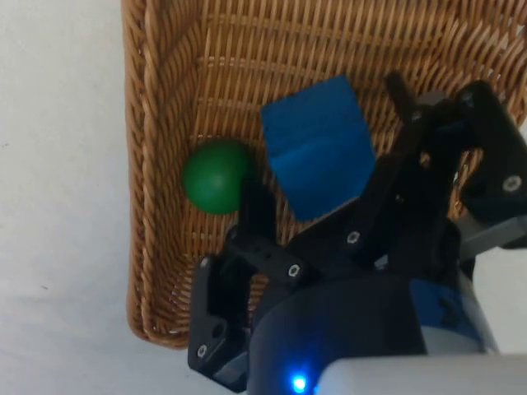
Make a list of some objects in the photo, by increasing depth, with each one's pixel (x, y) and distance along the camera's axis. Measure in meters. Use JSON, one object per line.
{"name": "blue cube", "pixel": [320, 152], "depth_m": 0.243}
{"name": "brown wicker basket", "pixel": [198, 71], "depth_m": 0.270}
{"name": "green ball", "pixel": [214, 174], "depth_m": 0.273}

